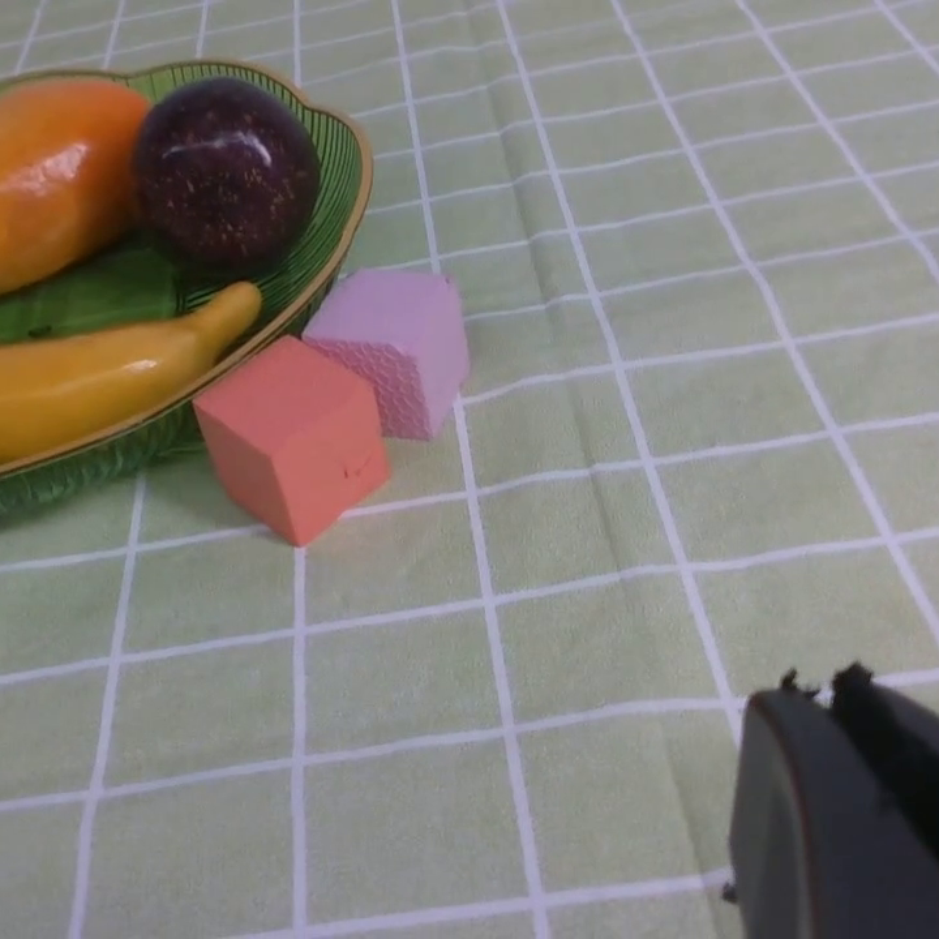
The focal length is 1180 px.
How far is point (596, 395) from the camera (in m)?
0.337
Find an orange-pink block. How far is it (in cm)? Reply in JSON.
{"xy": [292, 436], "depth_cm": 29.5}
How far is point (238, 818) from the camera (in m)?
0.259
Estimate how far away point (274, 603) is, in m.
0.304
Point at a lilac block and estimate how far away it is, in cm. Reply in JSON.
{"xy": [394, 346], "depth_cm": 31.7}
